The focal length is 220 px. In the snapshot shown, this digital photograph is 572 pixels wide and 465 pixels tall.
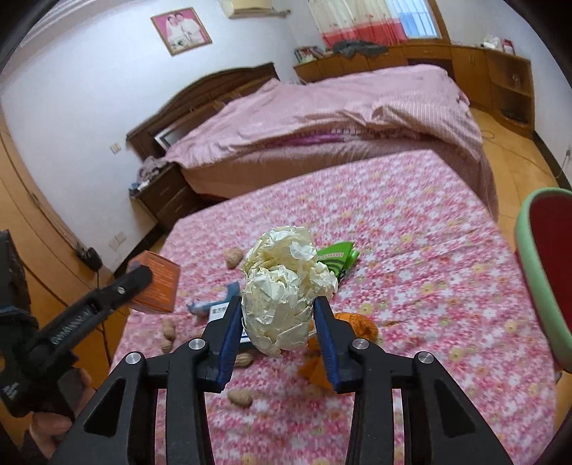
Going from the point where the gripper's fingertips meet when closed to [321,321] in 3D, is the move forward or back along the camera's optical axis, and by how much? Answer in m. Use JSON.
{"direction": "back", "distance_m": 0.033}

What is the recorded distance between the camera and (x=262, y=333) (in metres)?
0.097

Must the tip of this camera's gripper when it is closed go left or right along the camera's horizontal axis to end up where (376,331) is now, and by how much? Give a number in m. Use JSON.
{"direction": "right", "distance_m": 0.073}

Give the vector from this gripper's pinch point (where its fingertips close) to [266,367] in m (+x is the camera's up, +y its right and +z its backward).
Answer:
(-0.075, -0.014, -0.050)

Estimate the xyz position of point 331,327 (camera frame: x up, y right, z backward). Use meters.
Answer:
(-0.035, 0.021, -0.087)

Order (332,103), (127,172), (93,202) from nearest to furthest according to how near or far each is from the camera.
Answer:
(332,103)
(93,202)
(127,172)

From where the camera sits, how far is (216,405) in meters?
0.166

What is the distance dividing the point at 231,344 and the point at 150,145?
2114mm

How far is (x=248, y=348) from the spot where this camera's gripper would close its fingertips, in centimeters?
9.8

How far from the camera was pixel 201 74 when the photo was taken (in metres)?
1.722

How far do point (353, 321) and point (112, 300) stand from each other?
175mm

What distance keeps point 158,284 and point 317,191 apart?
0.863 feet

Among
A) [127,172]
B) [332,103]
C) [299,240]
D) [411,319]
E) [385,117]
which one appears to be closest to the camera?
[299,240]

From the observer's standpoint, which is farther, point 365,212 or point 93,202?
point 93,202

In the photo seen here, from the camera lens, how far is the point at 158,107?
1.548 metres

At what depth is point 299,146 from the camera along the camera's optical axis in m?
0.825

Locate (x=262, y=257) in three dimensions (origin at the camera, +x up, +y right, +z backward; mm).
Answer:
(-7, -10, -120)

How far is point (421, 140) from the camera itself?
0.507 metres

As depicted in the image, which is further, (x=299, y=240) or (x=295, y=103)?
(x=295, y=103)

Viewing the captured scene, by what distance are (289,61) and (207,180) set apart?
2635mm

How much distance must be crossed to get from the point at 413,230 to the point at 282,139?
0.805m

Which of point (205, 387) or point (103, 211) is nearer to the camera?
point (205, 387)

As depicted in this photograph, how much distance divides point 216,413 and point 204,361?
15.3cm

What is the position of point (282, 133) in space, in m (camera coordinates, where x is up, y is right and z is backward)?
(0.474, 0.005, -0.862)

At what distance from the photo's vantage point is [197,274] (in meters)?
0.320

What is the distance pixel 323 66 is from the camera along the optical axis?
2329mm

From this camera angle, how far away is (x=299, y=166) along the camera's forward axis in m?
0.847
